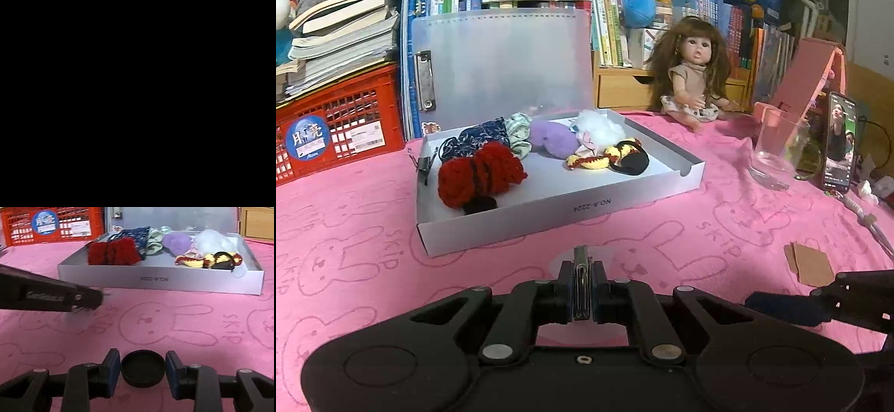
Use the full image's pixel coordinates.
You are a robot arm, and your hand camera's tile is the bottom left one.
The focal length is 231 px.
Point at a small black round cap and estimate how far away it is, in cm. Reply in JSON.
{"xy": [143, 376], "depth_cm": 13.9}
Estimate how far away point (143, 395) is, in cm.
16.5
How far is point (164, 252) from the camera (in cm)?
45.2
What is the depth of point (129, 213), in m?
0.556
